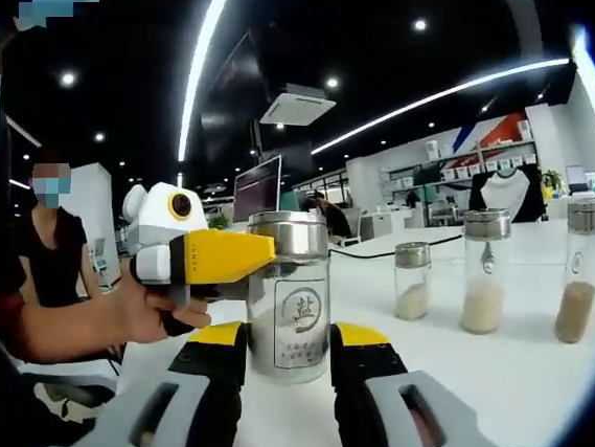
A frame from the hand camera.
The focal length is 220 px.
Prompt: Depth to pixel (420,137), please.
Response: 4726 millimeters.

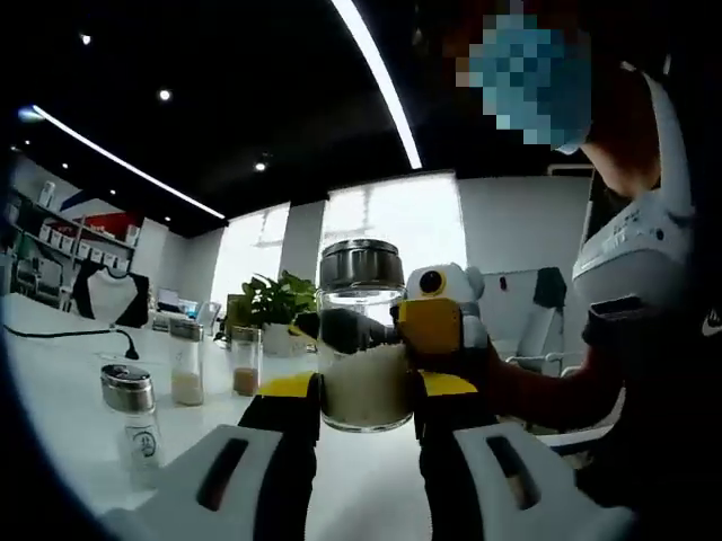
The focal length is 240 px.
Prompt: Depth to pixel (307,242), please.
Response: 3045 millimeters.

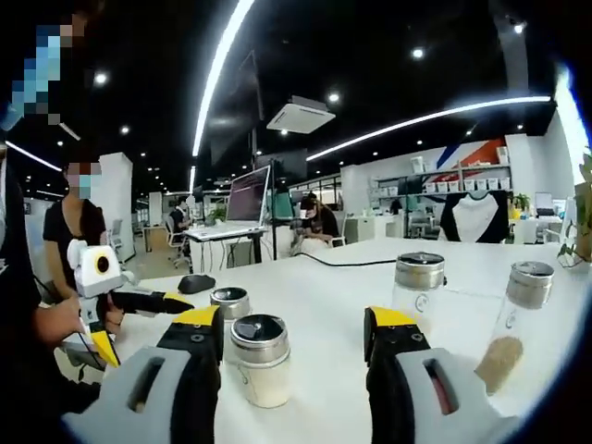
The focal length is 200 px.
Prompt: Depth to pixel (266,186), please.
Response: 743 millimeters.

